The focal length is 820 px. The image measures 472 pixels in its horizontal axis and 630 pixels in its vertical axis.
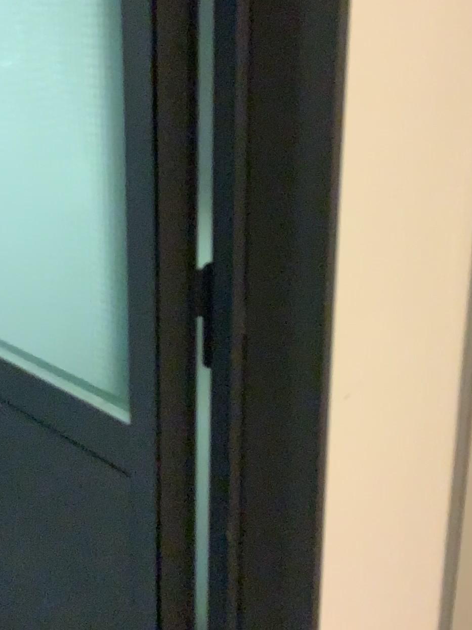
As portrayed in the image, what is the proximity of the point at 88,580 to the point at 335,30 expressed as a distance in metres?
0.95

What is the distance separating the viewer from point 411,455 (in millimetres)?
1538

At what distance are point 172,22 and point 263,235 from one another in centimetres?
29

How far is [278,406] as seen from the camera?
1.04 meters

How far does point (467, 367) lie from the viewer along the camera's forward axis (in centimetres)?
166

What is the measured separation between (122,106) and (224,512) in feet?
1.84

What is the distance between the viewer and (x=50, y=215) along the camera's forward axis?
4.03 ft

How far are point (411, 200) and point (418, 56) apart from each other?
8.8 inches

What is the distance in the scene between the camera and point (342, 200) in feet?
3.16

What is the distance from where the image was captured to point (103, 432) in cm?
123

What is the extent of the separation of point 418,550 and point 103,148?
1.07 meters

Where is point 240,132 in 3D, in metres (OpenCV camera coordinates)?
(0.00, -0.22, 0.96)

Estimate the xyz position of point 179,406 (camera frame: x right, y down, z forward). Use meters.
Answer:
(-0.08, 0.13, 1.15)

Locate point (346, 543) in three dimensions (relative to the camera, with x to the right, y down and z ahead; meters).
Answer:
(0.17, 0.35, 1.28)

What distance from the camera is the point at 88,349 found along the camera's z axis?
4.05ft

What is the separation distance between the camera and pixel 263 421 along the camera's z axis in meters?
1.06

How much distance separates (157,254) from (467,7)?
68cm

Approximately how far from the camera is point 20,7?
1.17 metres
